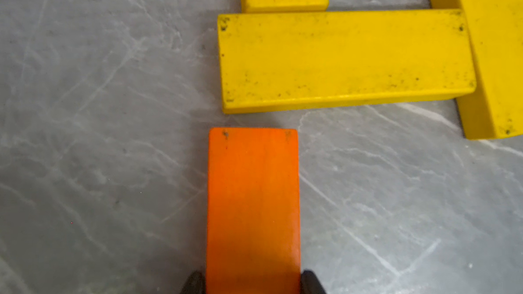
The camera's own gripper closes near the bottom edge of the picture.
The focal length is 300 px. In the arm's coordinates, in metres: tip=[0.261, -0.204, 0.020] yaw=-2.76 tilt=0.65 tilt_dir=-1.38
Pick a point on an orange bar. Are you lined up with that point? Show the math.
Orange bar: pixel (252, 275)
Where the gripper would land if lowered vertically: (254, 286)
Error right in the picture: about -0.002 m
Error up in the picture: about 0.005 m
Picture right, in the arm's axes = (cos(yaw), sin(yaw)) = (cos(-2.76), sin(-2.76)) = (-0.928, -0.372)
Picture up, in the arm's axes = (-sin(yaw), cos(yaw)) = (0.372, -0.928)
Move = error right * picture right + error up * picture up = -0.002 * (-0.928, -0.372) + 0.005 * (0.372, -0.928) = (0.004, -0.004) m
Goal = tip + move = (0.261, -0.204) + (0.004, -0.004) = (0.265, -0.208) m
Distance to move = sqrt(0.004^2 + (-0.004)^2) = 0.006 m
Lined up (within 0.02 m)? 0.006 < 0.02, so yes
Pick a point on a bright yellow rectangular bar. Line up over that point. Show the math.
Bright yellow rectangular bar: pixel (308, 60)
Where the gripper would land if lowered vertically: (254, 286)
Error right in the picture: about 0.016 m
Error up in the picture: about 0.068 m
Picture right, in the arm's axes = (cos(yaw), sin(yaw)) = (cos(-2.76), sin(-2.76)) = (-0.928, -0.372)
Picture up, in the arm's axes = (-sin(yaw), cos(yaw)) = (0.372, -0.928)
Move = error right * picture right + error up * picture up = 0.016 * (-0.928, -0.372) + 0.068 * (0.372, -0.928) = (0.010, -0.069) m
Goal = tip + move = (0.261, -0.204) + (0.010, -0.069) = (0.271, -0.273) m
Distance to move = sqrt(0.010^2 + (-0.069)^2) = 0.070 m
Lined up before the move (within 0.02 m)? 0.070 >= 0.02, so no
